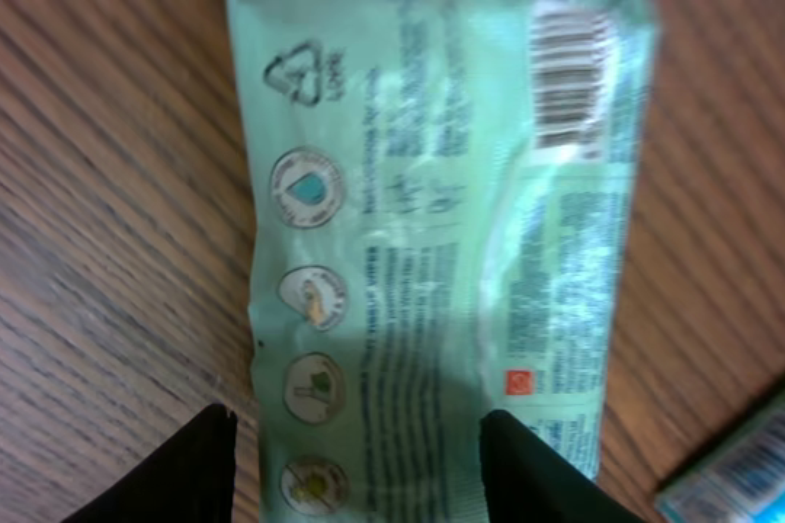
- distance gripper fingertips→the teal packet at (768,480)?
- 117 mm.
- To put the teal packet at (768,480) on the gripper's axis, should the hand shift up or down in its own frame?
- Down.
